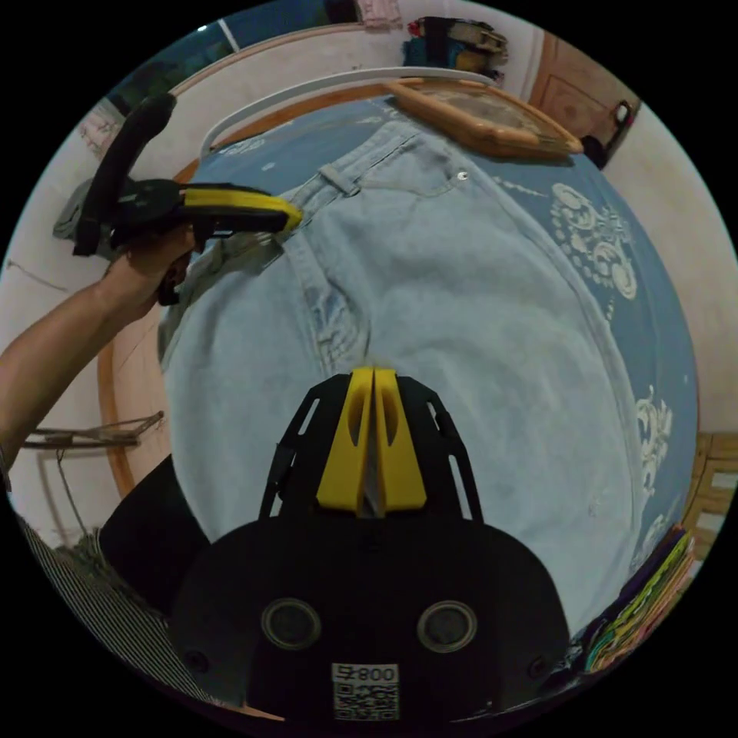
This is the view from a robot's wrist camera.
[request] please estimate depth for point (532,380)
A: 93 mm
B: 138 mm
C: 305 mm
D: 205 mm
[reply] D: 205 mm
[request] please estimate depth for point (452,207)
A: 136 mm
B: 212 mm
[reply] B: 212 mm
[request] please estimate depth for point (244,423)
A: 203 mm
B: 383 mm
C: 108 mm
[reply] A: 203 mm
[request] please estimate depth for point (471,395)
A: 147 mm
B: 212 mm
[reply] B: 212 mm
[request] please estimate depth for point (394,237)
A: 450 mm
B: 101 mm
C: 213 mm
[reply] C: 213 mm
